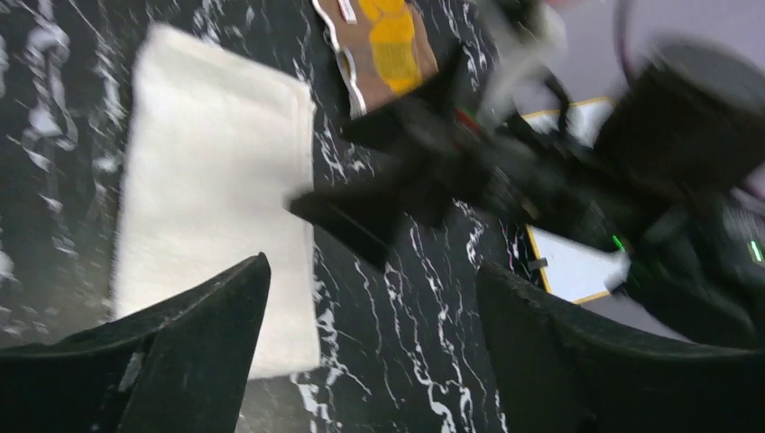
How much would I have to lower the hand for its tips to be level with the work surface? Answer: Around 22.7 cm
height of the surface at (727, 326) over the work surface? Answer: Around 29.1 cm
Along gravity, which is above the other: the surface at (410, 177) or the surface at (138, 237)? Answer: The surface at (410, 177)
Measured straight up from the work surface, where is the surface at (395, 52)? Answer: Around 2.6 cm
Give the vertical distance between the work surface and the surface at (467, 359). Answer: Around 0.0 cm
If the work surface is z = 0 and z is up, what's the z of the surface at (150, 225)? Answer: Around 1.8 cm
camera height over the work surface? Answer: Around 34.8 cm
